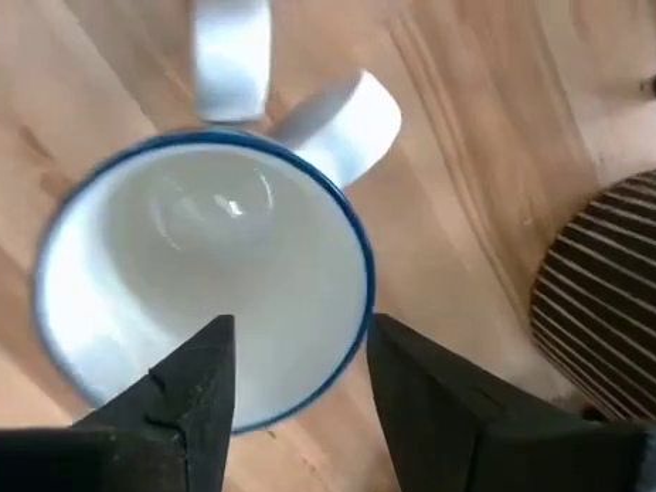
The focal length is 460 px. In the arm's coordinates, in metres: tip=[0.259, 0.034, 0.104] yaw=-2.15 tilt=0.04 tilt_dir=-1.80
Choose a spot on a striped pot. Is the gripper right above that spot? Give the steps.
Striped pot: pixel (622, 270)
Where the gripper would land: (276, 213)
Offset right in the image ≈ 0.147 m
Offset up in the image ≈ -0.016 m
Image right, in the arm's axes = (cos(yaw), sin(yaw)) = (cos(-2.15), sin(-2.15)) = (-0.547, -0.837)
Image up, in the arm's axes = (-sin(yaw), cos(yaw)) = (0.837, -0.547)
Move = offset right * image right + offset up * image up = 0.147 * (-0.547, -0.837) + (-0.016) * (0.837, -0.547) = (-0.094, -0.114) m
Goal = tip + move = (0.259, 0.034) + (-0.094, -0.114) = (0.165, -0.080) m
Length of the move = sqrt((-0.094)^2 + (-0.114)^2) = 0.148 m
Lined up (within 0.02 m)? 0.148 >= 0.02, so no
